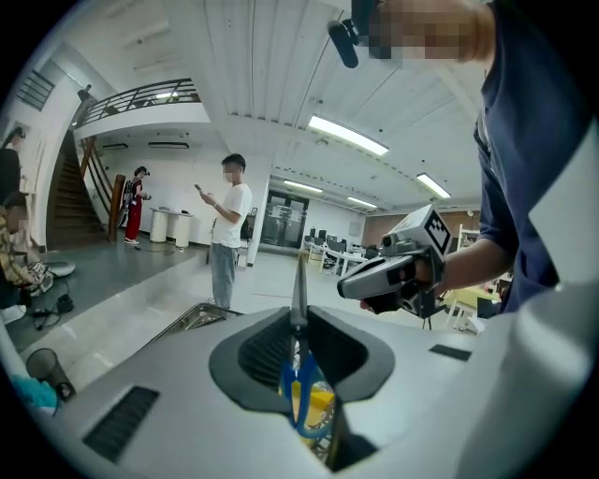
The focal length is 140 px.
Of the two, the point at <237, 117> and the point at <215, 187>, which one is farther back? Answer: The point at <215, 187>
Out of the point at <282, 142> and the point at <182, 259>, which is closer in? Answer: The point at <182, 259>
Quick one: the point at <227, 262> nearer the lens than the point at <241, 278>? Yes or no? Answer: Yes
